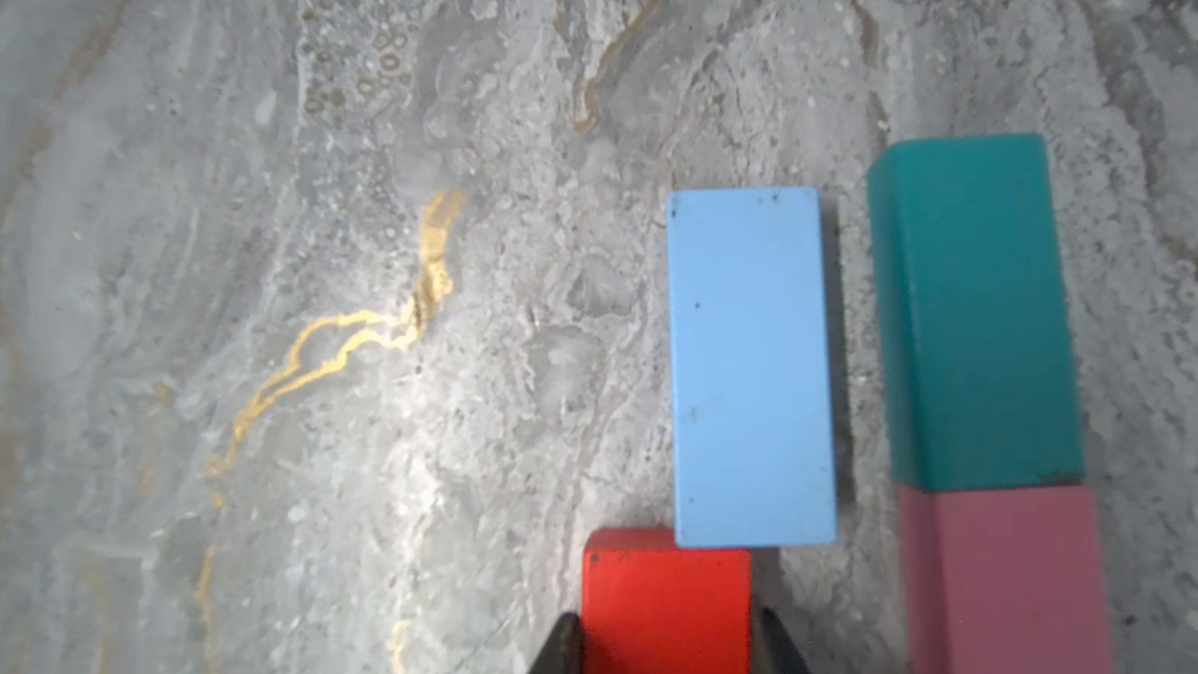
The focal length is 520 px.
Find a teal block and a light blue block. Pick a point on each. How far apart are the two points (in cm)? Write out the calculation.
Teal block: at (973, 304), depth ≈ 9.0 cm
Light blue block: at (752, 385), depth ≈ 8.8 cm
Offset in the image plane ≈ 4.1 cm
Depth offset = 9.0 − 8.8 = 0.2 cm
Distance = √(offset in the image plane² + depth offset²) = √(4.1² + 0.2²) = 4.1 cm
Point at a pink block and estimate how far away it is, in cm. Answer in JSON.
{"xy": [1004, 571], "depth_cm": 8.7}
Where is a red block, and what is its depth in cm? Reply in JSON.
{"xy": [664, 600], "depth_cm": 8.5}
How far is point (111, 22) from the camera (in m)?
0.106
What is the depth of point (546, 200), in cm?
10.5
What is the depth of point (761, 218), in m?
0.090
